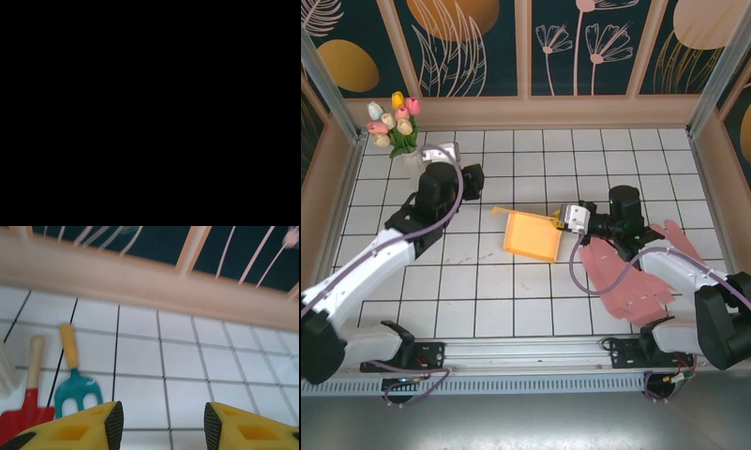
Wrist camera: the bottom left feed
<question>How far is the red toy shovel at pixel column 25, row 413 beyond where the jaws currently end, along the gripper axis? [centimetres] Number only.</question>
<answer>13.9</answer>
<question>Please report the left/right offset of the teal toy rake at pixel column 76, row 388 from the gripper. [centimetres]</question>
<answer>14.4 left</answer>
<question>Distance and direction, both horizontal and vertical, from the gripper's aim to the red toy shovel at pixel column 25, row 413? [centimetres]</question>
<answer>19.9 left and 15.4 down</answer>
